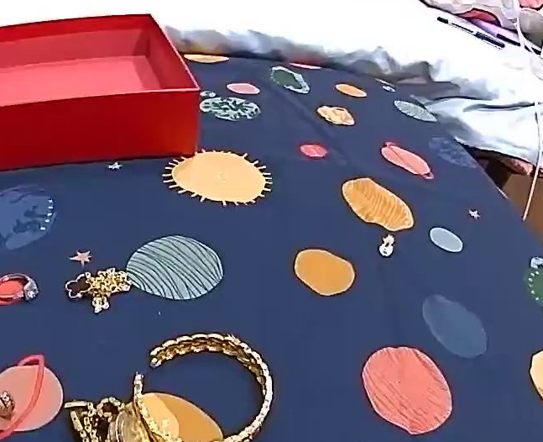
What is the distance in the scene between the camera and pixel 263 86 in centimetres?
50.1

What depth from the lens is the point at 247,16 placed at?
60.7 cm

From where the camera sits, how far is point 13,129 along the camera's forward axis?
30.2 cm

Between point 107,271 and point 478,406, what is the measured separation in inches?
7.81

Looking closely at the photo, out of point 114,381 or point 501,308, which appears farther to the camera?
point 501,308

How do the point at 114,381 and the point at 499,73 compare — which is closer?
the point at 114,381

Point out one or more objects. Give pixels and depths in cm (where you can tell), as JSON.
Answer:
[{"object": "empty red box", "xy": [31, 100]}, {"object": "gold watch", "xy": [119, 440], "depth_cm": 16.5}, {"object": "gold bangle", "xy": [215, 398]}]

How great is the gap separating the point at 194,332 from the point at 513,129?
591 millimetres

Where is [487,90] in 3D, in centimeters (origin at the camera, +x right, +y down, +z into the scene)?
(29.8, -18.6, 65.2)

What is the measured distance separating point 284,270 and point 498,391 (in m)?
0.130

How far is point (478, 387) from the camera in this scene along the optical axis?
0.238 meters

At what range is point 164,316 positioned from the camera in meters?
0.237

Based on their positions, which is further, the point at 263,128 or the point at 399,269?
the point at 263,128

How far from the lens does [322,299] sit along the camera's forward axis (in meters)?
0.265

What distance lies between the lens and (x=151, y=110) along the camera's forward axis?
326 millimetres

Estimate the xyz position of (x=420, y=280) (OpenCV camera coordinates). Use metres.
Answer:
(0.088, 0.031, 0.297)

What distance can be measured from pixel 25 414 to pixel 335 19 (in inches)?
25.48

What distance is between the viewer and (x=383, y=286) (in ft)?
0.930
